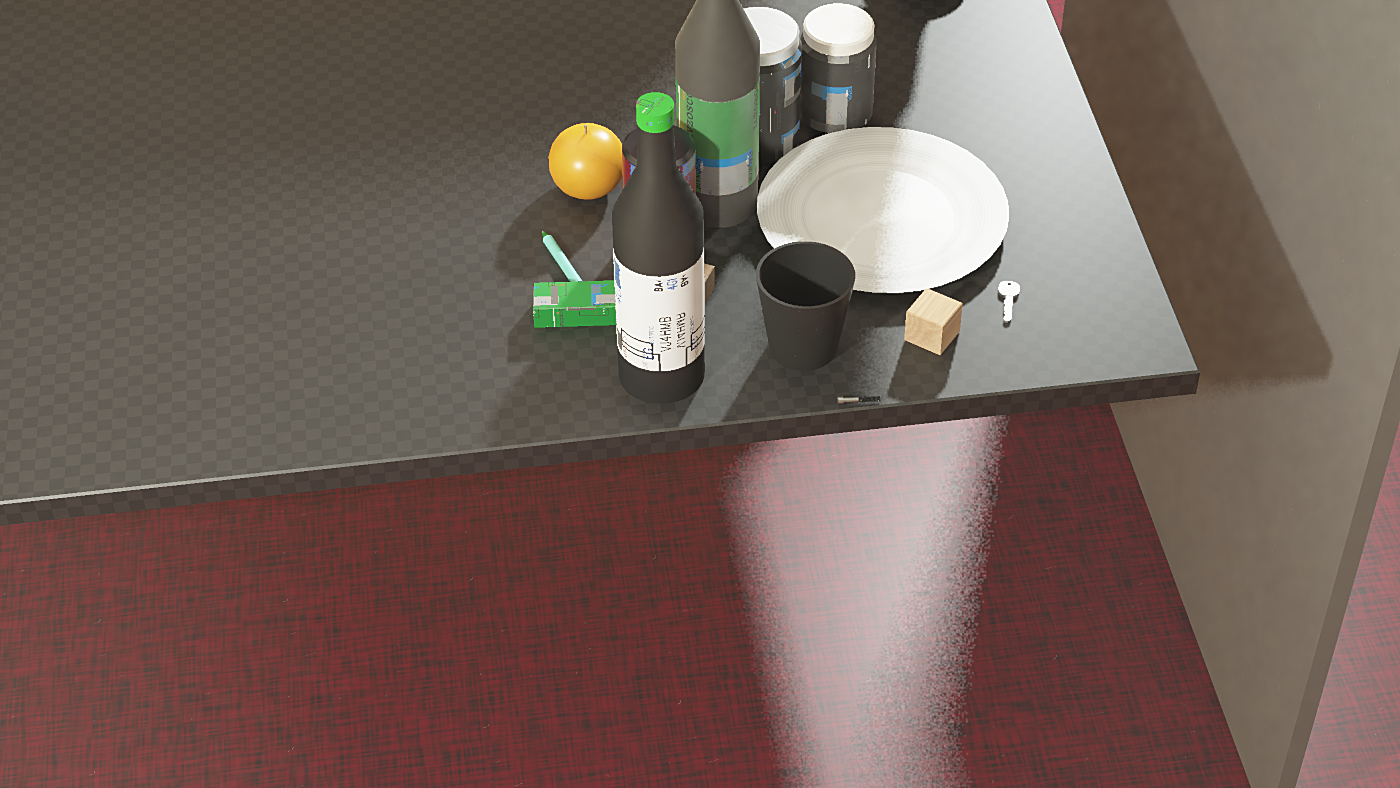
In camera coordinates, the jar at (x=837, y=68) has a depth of 2.31m.
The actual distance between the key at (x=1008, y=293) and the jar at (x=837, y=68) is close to 0.28m.
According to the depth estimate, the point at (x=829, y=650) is 2.85m from the camera.
